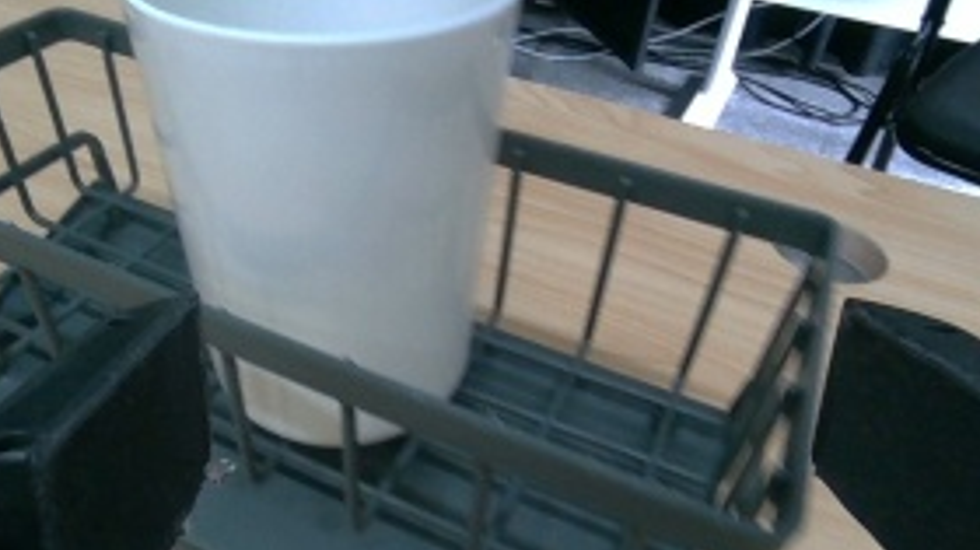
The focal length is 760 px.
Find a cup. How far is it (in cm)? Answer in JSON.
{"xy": [320, 15], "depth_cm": 17.4}
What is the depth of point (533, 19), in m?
2.144
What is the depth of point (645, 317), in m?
0.296
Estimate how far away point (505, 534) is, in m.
0.190
